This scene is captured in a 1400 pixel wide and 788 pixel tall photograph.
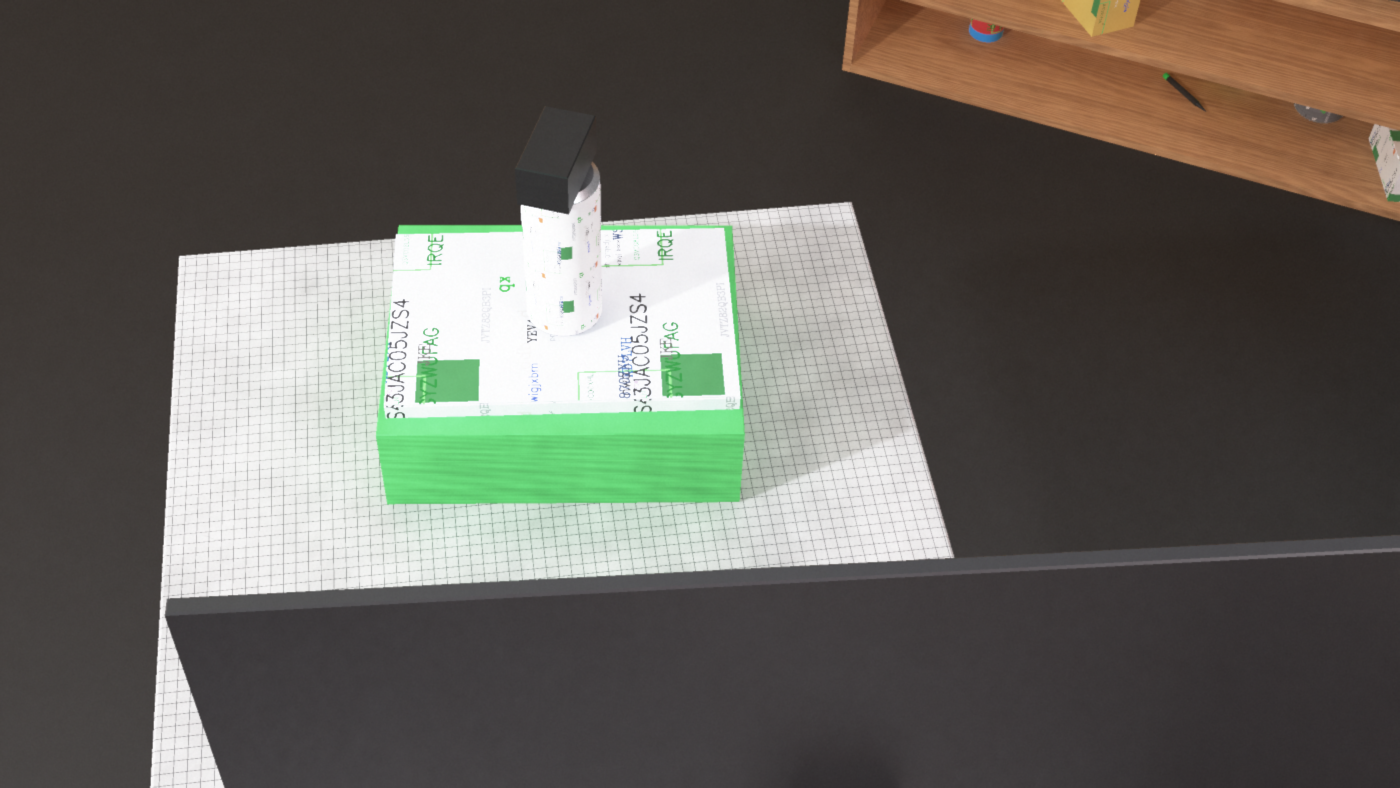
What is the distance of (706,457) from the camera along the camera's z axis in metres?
1.261

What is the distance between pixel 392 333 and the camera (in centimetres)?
127.6

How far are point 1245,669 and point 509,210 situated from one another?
1844mm

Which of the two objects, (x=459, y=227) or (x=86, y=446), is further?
(x=86, y=446)

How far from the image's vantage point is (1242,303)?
8.025 feet

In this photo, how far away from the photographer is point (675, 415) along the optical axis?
1.251 metres

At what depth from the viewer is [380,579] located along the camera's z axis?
1.250 metres

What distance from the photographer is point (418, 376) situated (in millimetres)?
1250

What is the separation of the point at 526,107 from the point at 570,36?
0.578 ft

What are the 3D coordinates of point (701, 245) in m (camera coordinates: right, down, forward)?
(0.001, -0.110, 1.342)

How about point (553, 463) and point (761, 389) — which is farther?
point (761, 389)

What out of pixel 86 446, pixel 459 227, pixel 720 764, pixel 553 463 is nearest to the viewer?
pixel 720 764

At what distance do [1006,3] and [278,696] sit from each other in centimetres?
206.6

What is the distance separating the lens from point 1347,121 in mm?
2677

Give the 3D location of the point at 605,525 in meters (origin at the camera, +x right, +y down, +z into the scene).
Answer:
(-0.067, 0.093, 1.285)

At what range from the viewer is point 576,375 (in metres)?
1.255

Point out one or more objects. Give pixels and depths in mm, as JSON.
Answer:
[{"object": "book", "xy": [528, 370], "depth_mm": 1257}]

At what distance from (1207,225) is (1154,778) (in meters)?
1.808
